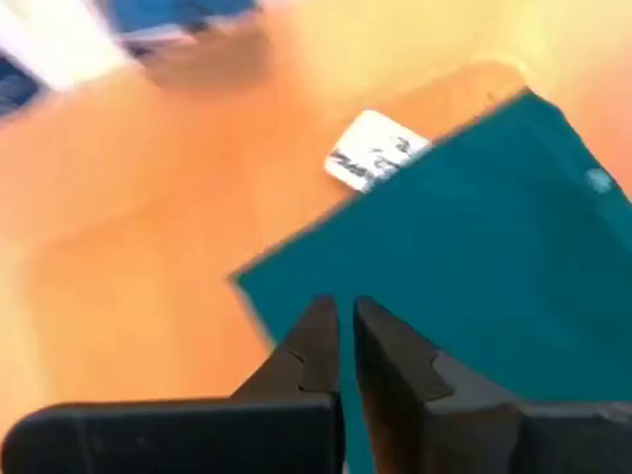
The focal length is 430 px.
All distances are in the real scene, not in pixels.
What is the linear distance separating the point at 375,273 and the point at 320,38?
11.4cm

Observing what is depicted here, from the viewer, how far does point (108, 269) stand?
174 mm

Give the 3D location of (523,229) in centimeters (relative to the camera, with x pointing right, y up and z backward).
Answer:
(6.3, 0.2, -12.9)

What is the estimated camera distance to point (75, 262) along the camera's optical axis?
0.175m

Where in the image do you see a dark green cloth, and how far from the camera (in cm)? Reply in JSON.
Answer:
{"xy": [503, 250], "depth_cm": 12.9}

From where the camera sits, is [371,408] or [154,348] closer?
[371,408]

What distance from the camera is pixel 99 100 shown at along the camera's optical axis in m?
0.187

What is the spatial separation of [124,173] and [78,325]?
0.215 feet

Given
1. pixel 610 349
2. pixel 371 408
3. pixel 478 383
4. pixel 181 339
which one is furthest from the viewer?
pixel 181 339

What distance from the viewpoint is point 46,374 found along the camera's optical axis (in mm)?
167

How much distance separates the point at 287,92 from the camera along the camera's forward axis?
7.17 inches

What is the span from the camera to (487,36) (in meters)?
0.181

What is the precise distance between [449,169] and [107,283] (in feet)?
0.457

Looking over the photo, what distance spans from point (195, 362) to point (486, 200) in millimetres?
119

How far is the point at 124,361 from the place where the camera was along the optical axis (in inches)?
6.48

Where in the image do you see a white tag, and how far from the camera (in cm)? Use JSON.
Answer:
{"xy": [374, 149], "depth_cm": 17.4}

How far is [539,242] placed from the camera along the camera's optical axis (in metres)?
0.129

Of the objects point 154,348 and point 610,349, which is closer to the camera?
point 610,349

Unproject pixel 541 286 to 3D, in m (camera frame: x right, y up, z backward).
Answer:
(0.068, -0.015, -0.128)
